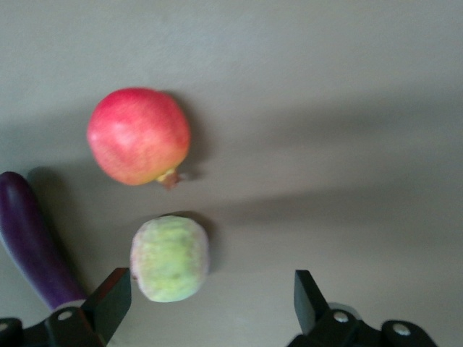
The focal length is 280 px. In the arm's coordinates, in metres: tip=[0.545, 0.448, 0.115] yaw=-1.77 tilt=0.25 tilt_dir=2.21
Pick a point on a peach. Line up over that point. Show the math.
Peach: at (170, 258)
Where the gripper would land: (240, 200)
Gap right in the image ≈ -0.053 m
Gap up in the image ≈ -0.032 m
Image right, in the arm's axes = (cos(yaw), sin(yaw)) = (cos(-1.77), sin(-1.77)) = (-0.198, -0.980)
Image up, in the arm's axes = (-sin(yaw), cos(yaw)) = (0.980, -0.198)
Move = gap right * image right + gap up * image up = -0.053 * (-0.198, -0.980) + (-0.032) * (0.980, -0.198) = (-0.021, 0.058) m
New position = tip + move = (0.545, 0.448) + (-0.021, 0.058) = (0.524, 0.506) m
Distance to move = sqrt((-0.021)^2 + 0.058^2) = 0.062 m
Lined up to begin with (within 0.02 m)? 0.062 >= 0.02, so no
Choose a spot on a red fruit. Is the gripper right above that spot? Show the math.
Red fruit: at (139, 136)
Where the gripper would land: (240, 200)
Gap right in the image ≈ -0.065 m
Gap up in the image ≈ 0.073 m
Image right, in the arm's axes = (cos(yaw), sin(yaw)) = (cos(-1.77), sin(-1.77)) = (-0.198, -0.980)
Image up, in the arm's axes = (-sin(yaw), cos(yaw)) = (0.980, -0.198)
Move = gap right * image right + gap up * image up = -0.065 * (-0.198, -0.980) + 0.073 * (0.980, -0.198) = (0.084, 0.049) m
New position = tip + move = (0.545, 0.448) + (0.084, 0.049) = (0.629, 0.497) m
Distance to move = sqrt(0.084^2 + 0.049^2) = 0.097 m
Lined up (within 0.02 m)? 0.097 >= 0.02, so no
